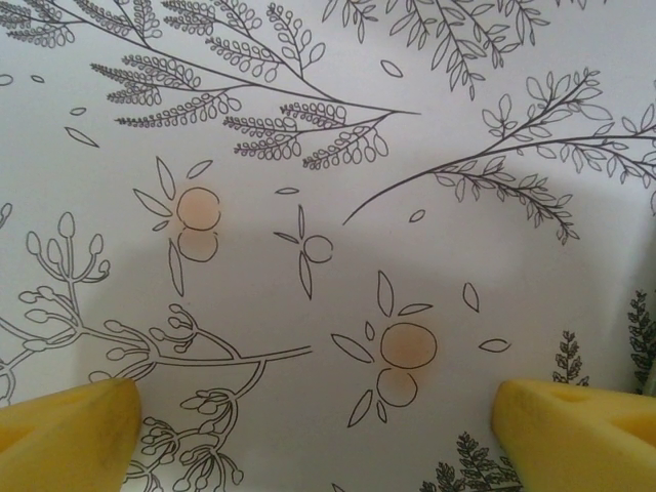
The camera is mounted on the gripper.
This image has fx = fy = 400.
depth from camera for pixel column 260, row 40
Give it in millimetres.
about 92 mm

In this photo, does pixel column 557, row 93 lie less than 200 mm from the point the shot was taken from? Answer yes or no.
yes

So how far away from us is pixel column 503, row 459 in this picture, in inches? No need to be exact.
about 4 in

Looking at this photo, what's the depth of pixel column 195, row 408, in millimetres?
about 95 mm

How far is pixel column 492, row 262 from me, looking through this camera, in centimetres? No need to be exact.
about 9 cm

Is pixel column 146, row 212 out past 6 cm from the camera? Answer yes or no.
yes

